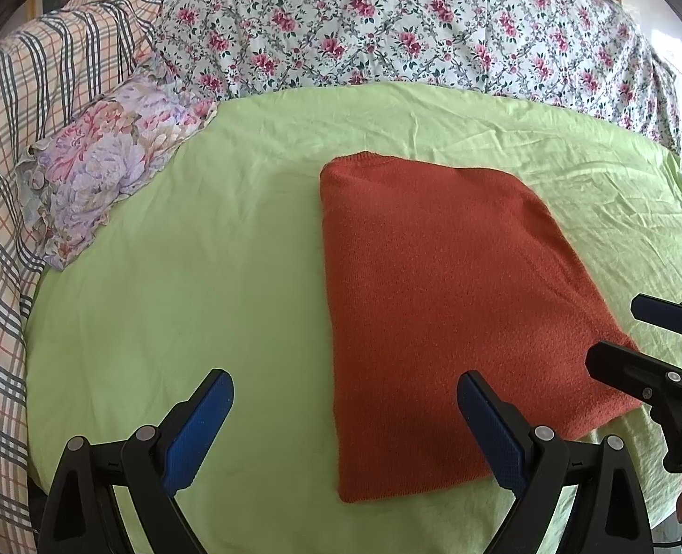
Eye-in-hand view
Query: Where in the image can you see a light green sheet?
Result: <187, 281>
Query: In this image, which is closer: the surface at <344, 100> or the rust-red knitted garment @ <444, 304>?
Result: The rust-red knitted garment @ <444, 304>
